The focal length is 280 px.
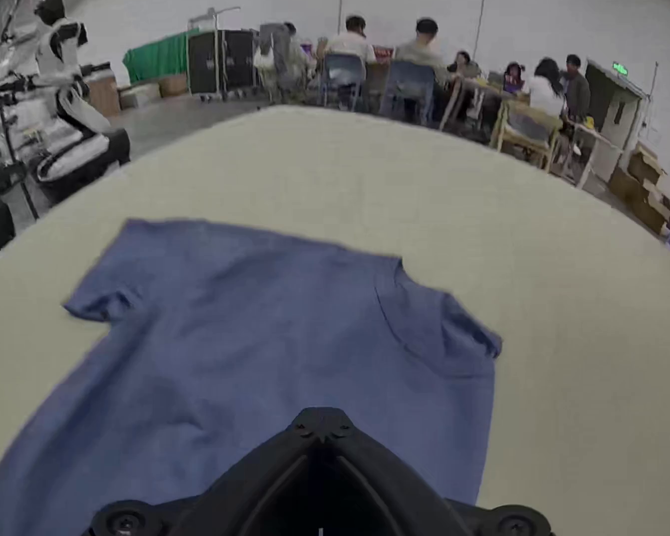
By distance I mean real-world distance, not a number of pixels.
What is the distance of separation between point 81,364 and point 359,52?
3.303 meters

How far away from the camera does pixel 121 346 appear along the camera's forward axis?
0.199m

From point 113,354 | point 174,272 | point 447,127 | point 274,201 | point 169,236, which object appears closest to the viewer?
point 113,354

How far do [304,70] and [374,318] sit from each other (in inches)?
145.08

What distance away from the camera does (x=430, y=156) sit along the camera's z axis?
0.661 m

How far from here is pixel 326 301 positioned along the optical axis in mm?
264

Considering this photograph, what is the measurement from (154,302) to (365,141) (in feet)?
2.090

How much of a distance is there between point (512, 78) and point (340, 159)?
9.764ft

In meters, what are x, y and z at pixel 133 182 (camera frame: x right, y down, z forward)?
(-0.404, -0.181, 0.465)

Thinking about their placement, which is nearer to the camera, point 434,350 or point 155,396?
point 155,396

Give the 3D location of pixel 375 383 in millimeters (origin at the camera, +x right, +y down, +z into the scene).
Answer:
(32, 89, 206)

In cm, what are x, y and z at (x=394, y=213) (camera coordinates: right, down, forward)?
(8.7, -8.0, 40.9)

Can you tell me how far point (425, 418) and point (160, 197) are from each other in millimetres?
487

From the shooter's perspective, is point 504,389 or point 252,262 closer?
point 504,389

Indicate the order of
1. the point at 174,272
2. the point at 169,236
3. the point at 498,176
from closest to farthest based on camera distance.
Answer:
1. the point at 174,272
2. the point at 169,236
3. the point at 498,176

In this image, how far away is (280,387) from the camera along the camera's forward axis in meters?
0.196

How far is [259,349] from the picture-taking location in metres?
0.219

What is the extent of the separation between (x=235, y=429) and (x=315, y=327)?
0.109 m

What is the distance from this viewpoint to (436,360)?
225mm

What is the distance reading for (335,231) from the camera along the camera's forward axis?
359 mm

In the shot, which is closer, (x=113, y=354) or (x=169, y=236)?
(x=113, y=354)

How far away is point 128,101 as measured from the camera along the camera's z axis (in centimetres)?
451.3

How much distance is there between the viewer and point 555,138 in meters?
1.869
